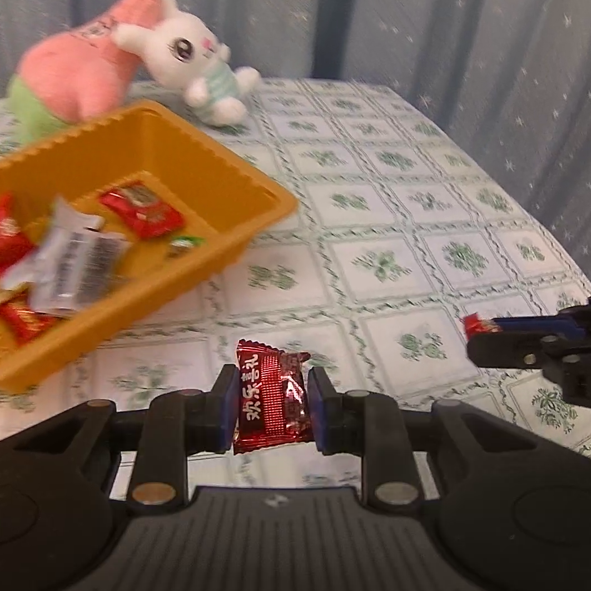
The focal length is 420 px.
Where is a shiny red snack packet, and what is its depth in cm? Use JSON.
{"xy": [137, 204], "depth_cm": 32.8}
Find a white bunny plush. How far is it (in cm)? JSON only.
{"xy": [183, 56], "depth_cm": 41.8}
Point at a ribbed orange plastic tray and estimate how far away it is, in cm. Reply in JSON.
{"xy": [226, 202], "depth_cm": 34.4}
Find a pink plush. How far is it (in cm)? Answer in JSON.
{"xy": [78, 74], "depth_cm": 36.5}
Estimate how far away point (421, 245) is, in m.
0.39
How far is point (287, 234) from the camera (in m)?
0.37
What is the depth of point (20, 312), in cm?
25.8
